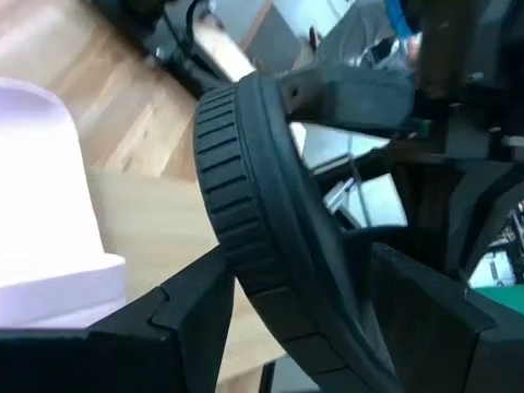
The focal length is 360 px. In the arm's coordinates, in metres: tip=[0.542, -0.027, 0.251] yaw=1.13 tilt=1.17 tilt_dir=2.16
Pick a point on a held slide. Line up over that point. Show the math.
Held slide: at (251, 207)
Going straight down, the gripper lands at: (14, 350)
Error right in the picture: about -0.028 m (measured parallel to the ground, though from here the point appears right of the landing spot)
Error up in the picture: about 0.006 m
Picture right, in the arm's axes = (cos(yaw), sin(yaw)) = (cos(1.13), sin(1.13)) = (0.427, 0.904)
Picture up, in the arm's axes = (-sin(yaw), cos(yaw)) = (-0.904, 0.427)
Move = error right * picture right + error up * picture up = -0.028 * (0.427, 0.904) + 0.006 * (-0.904, 0.427) = (-0.017, -0.023) m
Goal = tip + move = (0.542, -0.027) + (-0.017, -0.023) = (0.525, -0.050) m
Distance to move = sqrt((-0.017)^2 + (-0.023)^2) = 0.029 m
Lined up to begin with (within 0.02 m)? 0.029 >= 0.02, so no
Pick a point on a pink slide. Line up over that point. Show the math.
Pink slide: at (13, 207)
Going straight down, the gripper lands at: (14, 350)
Error right in the picture: about -0.047 m
Error up in the picture: about 0.070 m
Picture right, in the arm's axes = (cos(yaw), sin(yaw)) = (cos(1.13), sin(1.13)) = (0.427, 0.904)
Picture up, in the arm's axes = (-sin(yaw), cos(yaw)) = (-0.904, 0.427)
Move = error right * picture right + error up * picture up = -0.047 * (0.427, 0.904) + 0.070 * (-0.904, 0.427) = (-0.083, -0.013) m
Goal = tip + move = (0.542, -0.027) + (-0.083, -0.013) = (0.459, -0.040) m
Distance to move = sqrt((-0.083)^2 + (-0.013)^2) = 0.084 m
Lined up to begin with (within 0.02 m)? 0.084 >= 0.02, so no
